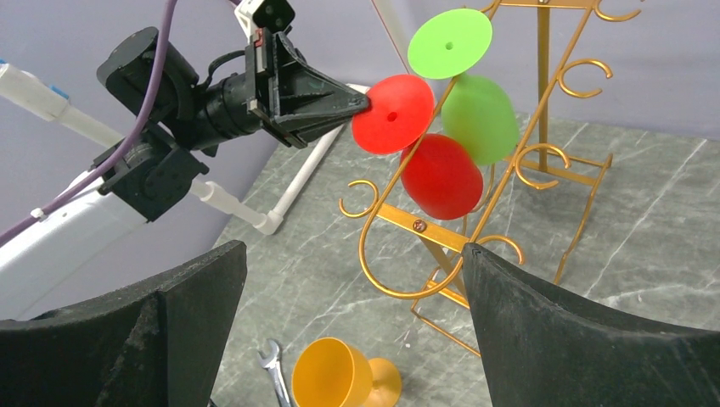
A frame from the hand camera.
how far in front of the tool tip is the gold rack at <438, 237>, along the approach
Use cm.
6.5 cm
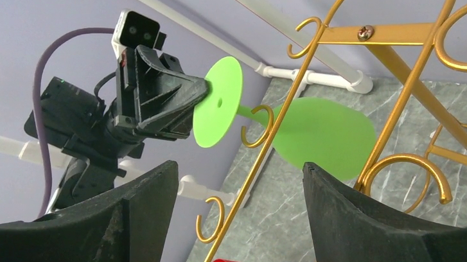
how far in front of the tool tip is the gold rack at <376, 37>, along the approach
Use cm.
5.8 cm
